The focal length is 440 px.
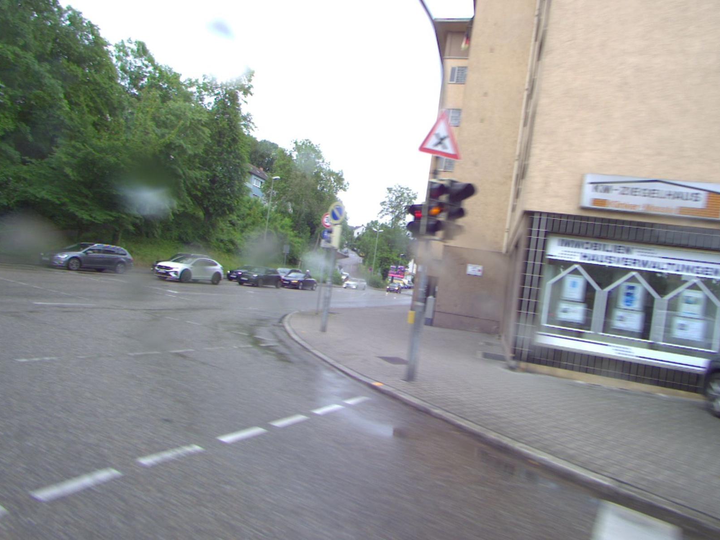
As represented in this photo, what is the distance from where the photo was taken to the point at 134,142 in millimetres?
32599

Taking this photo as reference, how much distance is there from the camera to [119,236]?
32.7 metres

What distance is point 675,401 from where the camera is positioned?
7.93 metres

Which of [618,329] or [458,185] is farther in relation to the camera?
[618,329]

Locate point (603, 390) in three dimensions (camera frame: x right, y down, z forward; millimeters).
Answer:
(4753, 2260, 8444)

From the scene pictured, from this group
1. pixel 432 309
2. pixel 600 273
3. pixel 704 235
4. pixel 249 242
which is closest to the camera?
pixel 704 235

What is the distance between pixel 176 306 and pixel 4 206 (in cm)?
2086

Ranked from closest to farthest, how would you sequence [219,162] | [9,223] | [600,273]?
[600,273] → [9,223] → [219,162]

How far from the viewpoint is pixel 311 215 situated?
76852mm

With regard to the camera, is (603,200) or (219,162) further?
(219,162)

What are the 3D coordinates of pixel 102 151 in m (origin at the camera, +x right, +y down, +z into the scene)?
(-15.95, -7.03, 28.35)

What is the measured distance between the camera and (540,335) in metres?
9.20

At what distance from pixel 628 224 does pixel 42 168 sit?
36053mm

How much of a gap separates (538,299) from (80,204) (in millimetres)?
30067

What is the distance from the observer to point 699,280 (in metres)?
8.96

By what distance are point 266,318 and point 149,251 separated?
24.5m

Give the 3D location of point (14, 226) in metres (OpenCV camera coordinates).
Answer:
(-22.17, -2.68, 29.37)

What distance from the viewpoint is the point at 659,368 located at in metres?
8.46

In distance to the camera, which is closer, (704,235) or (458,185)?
(458,185)

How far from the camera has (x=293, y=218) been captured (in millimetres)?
71880

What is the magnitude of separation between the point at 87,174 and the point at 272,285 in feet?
43.8

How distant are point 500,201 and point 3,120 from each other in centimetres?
2916

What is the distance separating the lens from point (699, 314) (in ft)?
27.7
